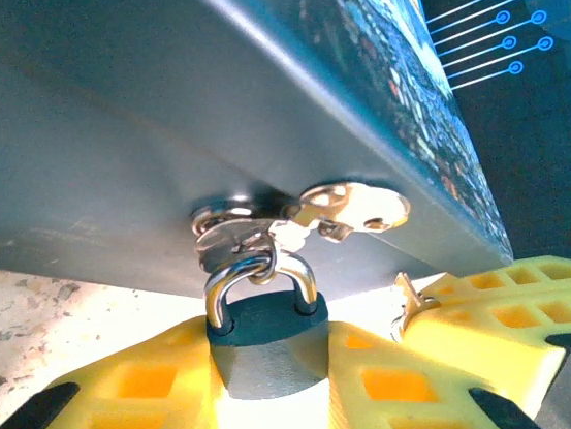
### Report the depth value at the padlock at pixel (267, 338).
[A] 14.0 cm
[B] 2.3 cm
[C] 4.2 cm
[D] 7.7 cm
[D] 7.7 cm

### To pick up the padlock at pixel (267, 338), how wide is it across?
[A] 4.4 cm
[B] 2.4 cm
[B] 2.4 cm

